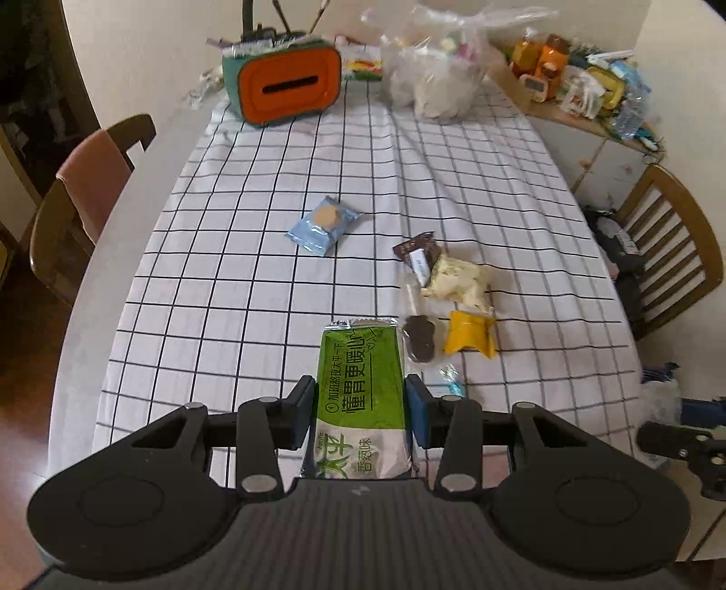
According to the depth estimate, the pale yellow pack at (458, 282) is 35 cm from the camera.
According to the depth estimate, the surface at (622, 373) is 35 cm from the camera.
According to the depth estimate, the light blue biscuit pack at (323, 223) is 41 cm from the camera.
